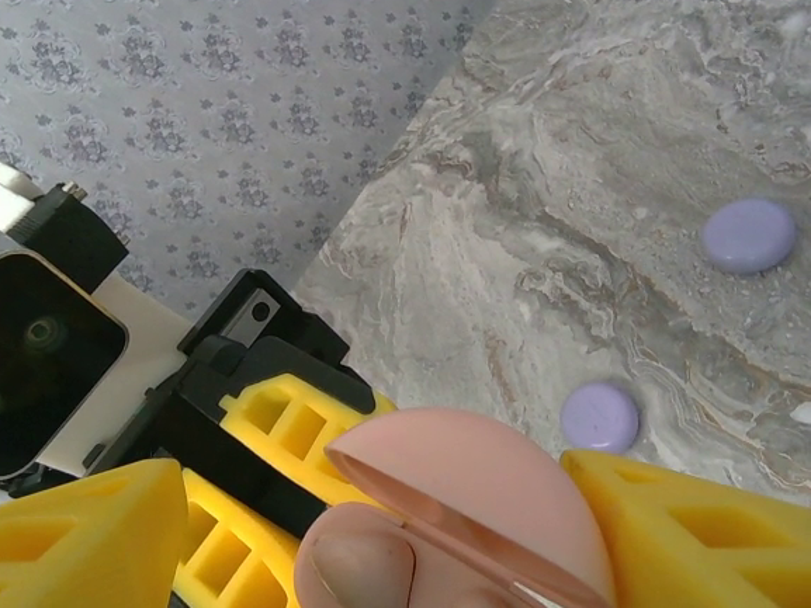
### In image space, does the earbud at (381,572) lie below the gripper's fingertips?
Yes.

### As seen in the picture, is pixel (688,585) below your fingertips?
Yes.

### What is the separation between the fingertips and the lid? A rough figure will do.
The distance separating the lid from the fingertips is 3 cm.

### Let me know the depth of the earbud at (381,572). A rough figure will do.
As far as I can tell, the earbud at (381,572) is 8 cm from the camera.

